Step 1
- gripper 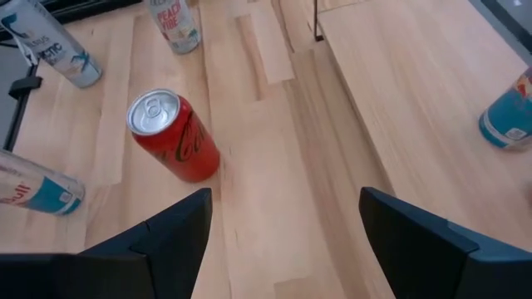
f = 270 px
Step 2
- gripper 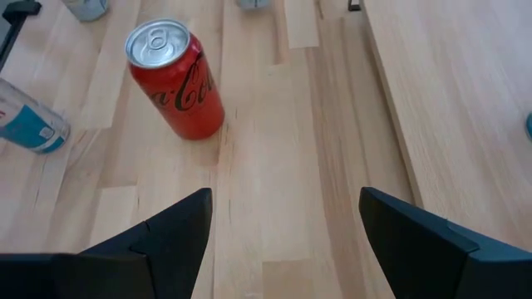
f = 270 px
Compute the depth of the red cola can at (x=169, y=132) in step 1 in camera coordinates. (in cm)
25.3 centimeters
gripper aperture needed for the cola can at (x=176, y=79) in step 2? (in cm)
6.0 centimeters
